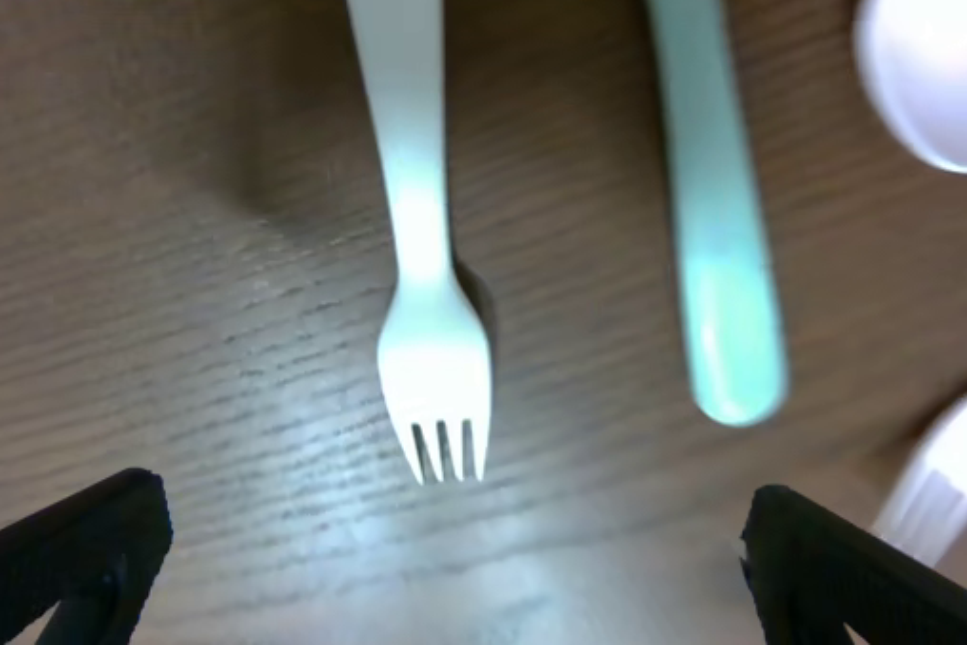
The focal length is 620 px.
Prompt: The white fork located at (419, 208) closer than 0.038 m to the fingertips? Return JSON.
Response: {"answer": false}

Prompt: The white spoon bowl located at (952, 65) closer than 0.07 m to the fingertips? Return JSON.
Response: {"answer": false}

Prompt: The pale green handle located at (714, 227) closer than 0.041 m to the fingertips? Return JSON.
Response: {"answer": false}

